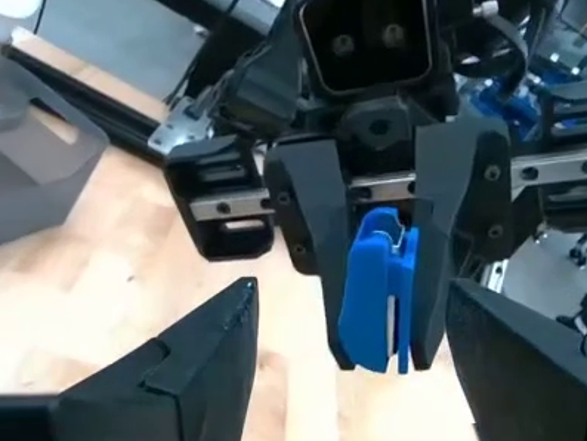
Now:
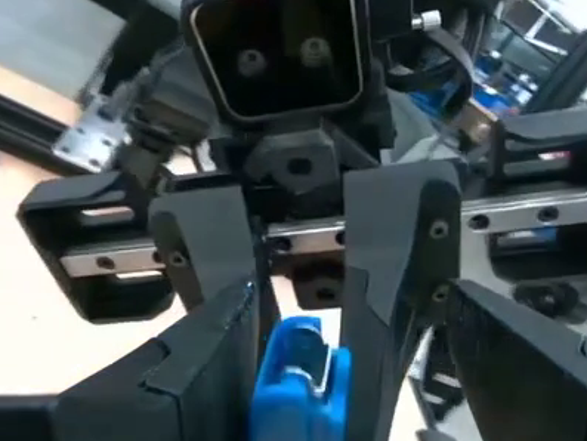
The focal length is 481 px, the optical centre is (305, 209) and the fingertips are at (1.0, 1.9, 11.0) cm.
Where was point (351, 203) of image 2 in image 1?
[420, 152]
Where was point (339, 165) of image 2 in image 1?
[411, 125]
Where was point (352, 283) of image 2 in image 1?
[420, 210]
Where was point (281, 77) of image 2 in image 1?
[365, 57]
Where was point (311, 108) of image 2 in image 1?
[389, 83]
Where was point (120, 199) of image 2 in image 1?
[236, 157]
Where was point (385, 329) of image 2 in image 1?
[447, 240]
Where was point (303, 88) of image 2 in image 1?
[383, 65]
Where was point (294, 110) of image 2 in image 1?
[376, 84]
